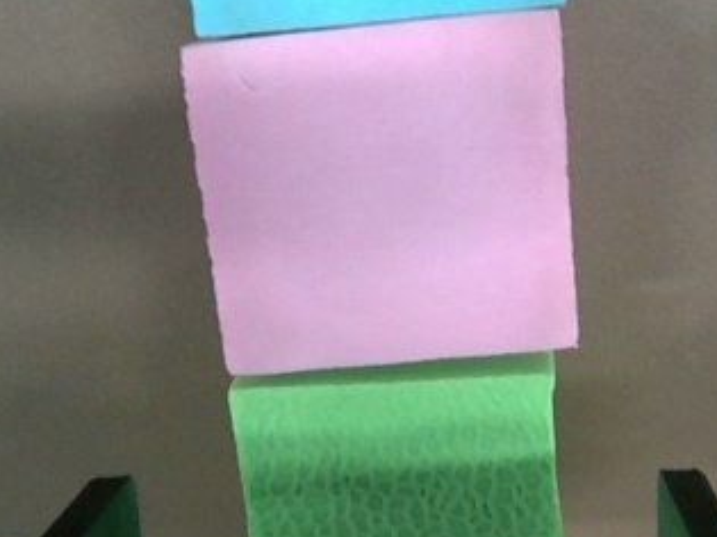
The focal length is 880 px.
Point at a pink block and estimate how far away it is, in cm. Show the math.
Pixel: (381, 162)
Edge pixels: (205, 209), (565, 178)
Apparent size = sqrt((565 - 205)^2 + (209 - 178)^2) = 361 px
True size ≈ 6.0 cm
Distance = focal length * true size / apparent size = 880 * 6.0 / 361 = 14.6 cm
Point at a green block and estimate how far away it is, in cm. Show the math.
Pixel: (397, 481)
Edge pixels: (250, 523), (558, 504)
Apparent size = sqrt((558 - 250)^2 + (523 - 504)^2) = 309 px
True size ≈ 5.8 cm
Distance = focal length * true size / apparent size = 880 * 5.8 / 309 = 16.5 cm
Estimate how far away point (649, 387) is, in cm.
21.8
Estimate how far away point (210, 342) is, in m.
0.22
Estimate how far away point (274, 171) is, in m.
0.14
